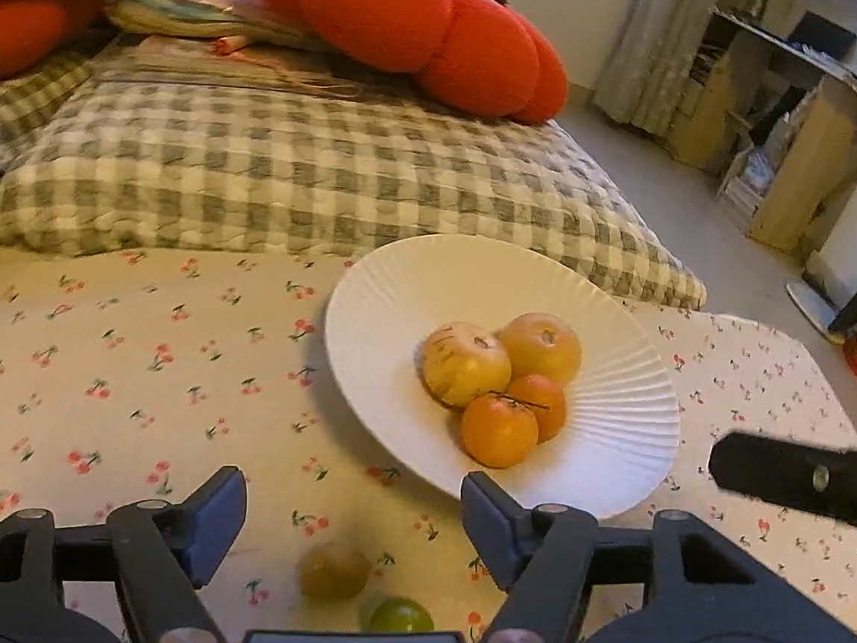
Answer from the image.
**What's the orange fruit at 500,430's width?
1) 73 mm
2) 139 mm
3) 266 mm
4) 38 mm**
4) 38 mm

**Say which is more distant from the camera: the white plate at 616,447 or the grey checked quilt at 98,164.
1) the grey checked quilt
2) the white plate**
1) the grey checked quilt

